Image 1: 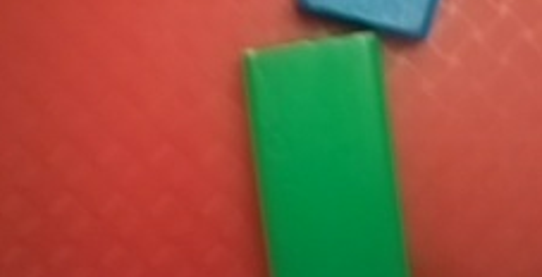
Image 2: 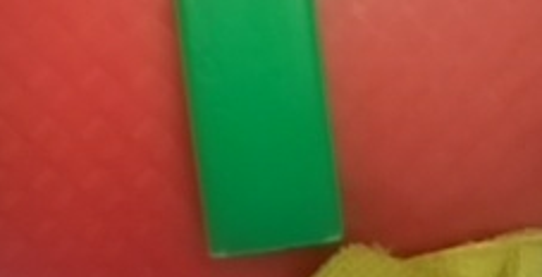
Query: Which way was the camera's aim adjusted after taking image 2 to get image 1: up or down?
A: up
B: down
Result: A
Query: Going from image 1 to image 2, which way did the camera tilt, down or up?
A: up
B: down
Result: B
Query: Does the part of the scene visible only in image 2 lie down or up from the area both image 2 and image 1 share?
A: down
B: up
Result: A
